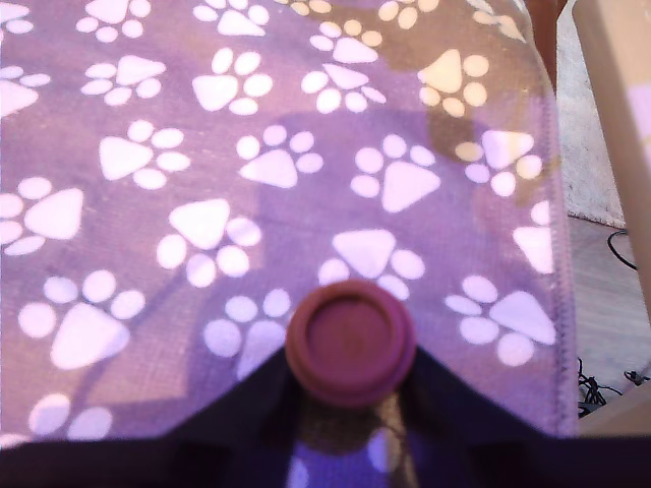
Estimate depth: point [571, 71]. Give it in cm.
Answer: About 154.9 centimeters
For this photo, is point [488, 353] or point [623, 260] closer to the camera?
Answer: Point [488, 353]
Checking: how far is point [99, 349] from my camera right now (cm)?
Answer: About 13.0 centimeters
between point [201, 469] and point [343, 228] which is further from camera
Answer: Point [343, 228]
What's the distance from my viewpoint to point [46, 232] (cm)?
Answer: About 14.7 centimeters
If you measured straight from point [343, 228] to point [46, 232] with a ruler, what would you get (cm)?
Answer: About 9.5 centimeters
